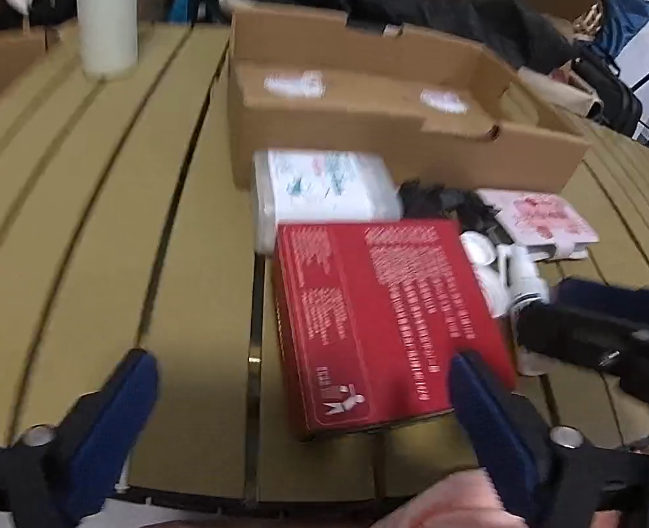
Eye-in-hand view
1. the depth at the white packet near (x=324, y=187)?
22.5 centimeters
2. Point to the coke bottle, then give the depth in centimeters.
not found
3. Point to a slatted wooden table, then give the depth in centimeters.
(x=42, y=233), 21.0 centimeters
4. From the camera, how far is the surface at (x=282, y=479)?
16.2 centimeters
5. What's the length of the vector from the surface at (x=437, y=94) to the surface at (x=558, y=171)?
18.4 centimeters
6. Give me the depth of the red box near (x=384, y=323).
17.9 centimeters
